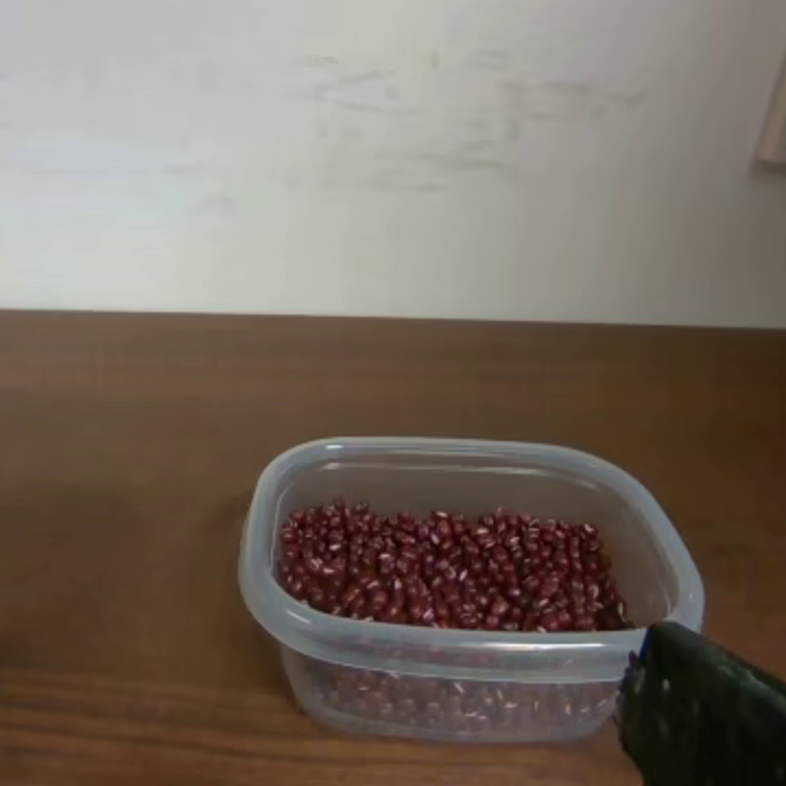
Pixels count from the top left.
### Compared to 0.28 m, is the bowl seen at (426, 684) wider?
nope

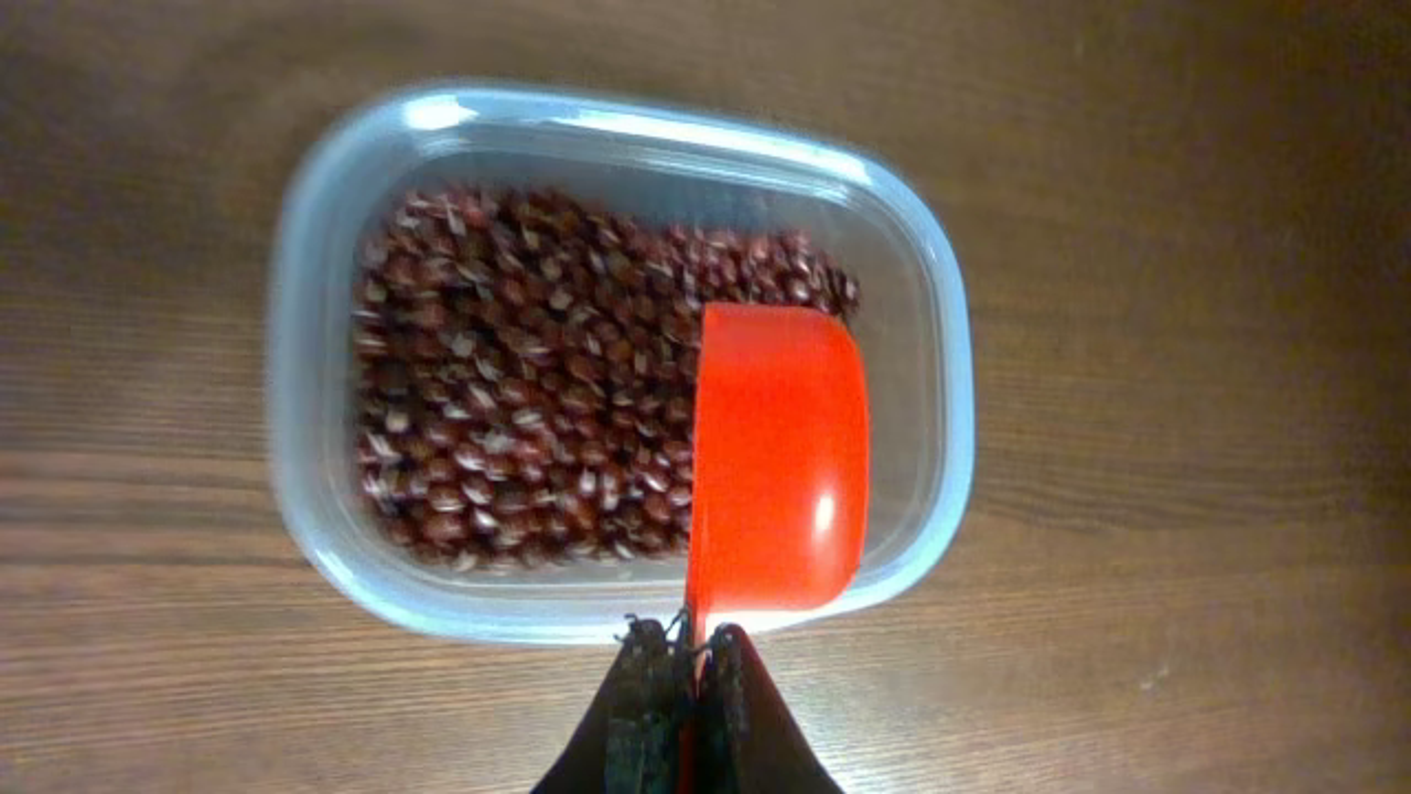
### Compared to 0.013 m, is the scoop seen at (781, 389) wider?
yep

